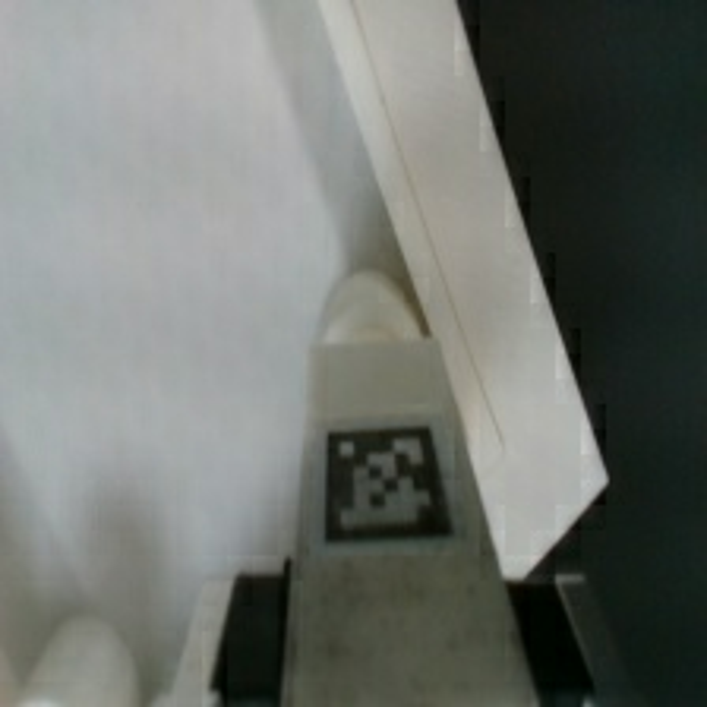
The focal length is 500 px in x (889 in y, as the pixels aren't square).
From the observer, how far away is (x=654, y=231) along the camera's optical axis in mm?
151

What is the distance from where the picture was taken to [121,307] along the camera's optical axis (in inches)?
5.93

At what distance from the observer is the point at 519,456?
0.427 ft

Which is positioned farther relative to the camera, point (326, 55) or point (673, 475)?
point (673, 475)

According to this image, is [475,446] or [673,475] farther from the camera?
[673,475]

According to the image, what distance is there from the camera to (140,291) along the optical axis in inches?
5.90

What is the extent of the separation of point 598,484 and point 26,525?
6.79 inches

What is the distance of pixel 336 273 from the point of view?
149 mm

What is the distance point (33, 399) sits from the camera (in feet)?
0.507

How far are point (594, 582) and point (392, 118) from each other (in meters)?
0.113

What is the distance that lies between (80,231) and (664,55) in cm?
17.3

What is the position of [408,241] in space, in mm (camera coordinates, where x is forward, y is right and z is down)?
(123, 12, -15)

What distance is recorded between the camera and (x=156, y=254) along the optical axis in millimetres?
148

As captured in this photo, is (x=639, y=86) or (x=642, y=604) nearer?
(x=639, y=86)

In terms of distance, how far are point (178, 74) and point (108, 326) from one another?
0.048 metres

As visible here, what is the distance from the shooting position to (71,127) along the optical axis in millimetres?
143

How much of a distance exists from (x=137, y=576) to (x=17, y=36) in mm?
97

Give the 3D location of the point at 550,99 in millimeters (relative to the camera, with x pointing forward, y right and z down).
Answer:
(146, 56, -41)

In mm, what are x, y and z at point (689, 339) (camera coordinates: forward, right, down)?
(156, 103, -1)

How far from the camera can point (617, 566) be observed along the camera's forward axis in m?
0.165

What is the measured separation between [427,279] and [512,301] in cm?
2.2
